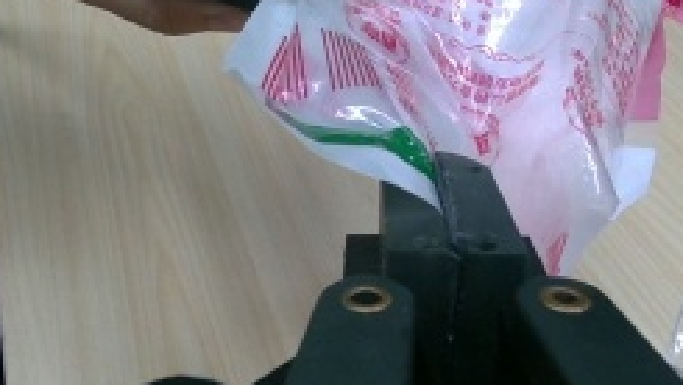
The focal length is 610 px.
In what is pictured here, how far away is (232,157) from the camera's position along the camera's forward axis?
34.0 centimetres

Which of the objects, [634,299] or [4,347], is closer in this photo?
[4,347]

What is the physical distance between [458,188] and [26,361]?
8.76 inches

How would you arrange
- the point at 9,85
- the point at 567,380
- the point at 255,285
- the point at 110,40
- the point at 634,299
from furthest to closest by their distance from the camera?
the point at 110,40, the point at 9,85, the point at 634,299, the point at 255,285, the point at 567,380

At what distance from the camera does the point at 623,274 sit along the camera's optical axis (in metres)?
0.331

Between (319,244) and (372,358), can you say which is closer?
(372,358)

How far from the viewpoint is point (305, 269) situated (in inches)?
11.88

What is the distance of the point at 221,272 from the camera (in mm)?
294

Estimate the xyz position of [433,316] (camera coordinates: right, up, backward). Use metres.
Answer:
(0.013, -0.017, -0.083)

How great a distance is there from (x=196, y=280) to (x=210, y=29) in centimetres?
12.9

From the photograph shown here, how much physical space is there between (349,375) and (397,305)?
13mm

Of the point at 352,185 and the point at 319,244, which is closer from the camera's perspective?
the point at 319,244

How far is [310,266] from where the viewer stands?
0.303 metres

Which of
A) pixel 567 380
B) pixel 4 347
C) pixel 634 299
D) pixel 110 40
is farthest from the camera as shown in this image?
pixel 110 40

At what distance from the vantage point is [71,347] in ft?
0.855

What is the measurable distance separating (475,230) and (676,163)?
0.382 m

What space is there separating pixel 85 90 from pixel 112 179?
71 mm

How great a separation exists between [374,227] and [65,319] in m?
0.151

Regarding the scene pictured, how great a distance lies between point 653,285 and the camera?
1.082 feet

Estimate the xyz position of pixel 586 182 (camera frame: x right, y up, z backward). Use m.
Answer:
(0.062, 0.002, -0.149)

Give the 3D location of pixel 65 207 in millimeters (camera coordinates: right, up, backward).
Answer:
(-134, -7, -304)

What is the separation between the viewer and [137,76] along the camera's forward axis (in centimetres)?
37.1

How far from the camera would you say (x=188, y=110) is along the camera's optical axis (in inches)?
14.14
